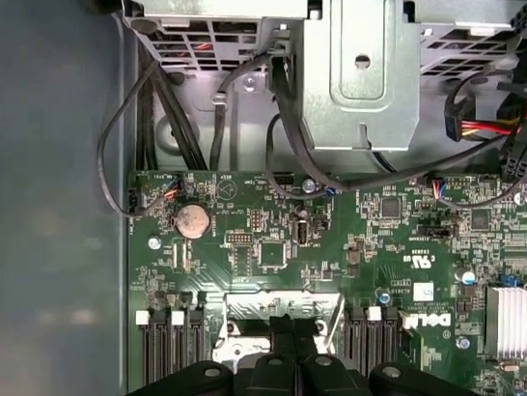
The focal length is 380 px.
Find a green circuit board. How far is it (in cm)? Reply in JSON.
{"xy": [361, 245], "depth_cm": 23.9}
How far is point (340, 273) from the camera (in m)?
0.238
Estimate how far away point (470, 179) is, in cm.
24.0
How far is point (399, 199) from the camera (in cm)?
23.9
